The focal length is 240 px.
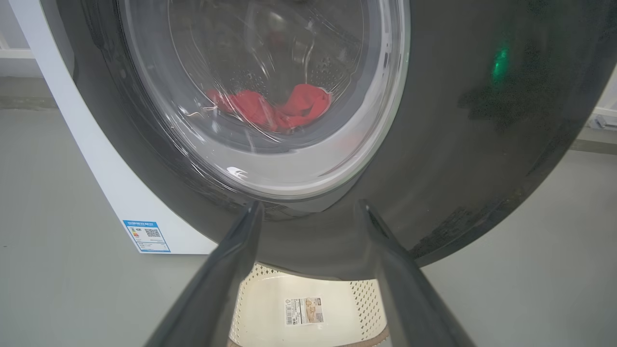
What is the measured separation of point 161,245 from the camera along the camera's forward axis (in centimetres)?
52.3

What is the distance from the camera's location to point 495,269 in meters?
0.70

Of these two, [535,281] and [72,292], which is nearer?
[72,292]

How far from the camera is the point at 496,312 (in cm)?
59.4

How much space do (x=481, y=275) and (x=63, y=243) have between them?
1.10 m

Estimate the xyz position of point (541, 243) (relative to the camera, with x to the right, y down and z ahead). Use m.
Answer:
(0.858, 0.214, 0.836)

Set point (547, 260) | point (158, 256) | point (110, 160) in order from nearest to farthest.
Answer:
point (110, 160) → point (158, 256) → point (547, 260)

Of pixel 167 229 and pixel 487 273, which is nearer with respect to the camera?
pixel 167 229

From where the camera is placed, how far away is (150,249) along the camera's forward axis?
529 mm

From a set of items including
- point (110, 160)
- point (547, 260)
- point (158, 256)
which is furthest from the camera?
point (547, 260)

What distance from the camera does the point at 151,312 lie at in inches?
18.03

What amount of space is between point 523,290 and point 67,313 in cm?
111.4

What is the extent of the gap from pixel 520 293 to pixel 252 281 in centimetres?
75.3

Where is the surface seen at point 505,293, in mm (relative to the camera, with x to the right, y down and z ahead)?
(553, 306, 643)

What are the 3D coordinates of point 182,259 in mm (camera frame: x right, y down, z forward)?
(-301, 177, 556)

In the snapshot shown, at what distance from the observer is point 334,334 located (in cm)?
48.6

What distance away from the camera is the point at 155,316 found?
1.479ft

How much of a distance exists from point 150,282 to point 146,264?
0.164 feet

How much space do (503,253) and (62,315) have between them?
116.9 centimetres

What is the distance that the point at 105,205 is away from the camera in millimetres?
619

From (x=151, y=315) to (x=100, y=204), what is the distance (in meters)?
0.37

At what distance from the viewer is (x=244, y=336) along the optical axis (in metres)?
0.45

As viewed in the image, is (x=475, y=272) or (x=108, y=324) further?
(x=475, y=272)
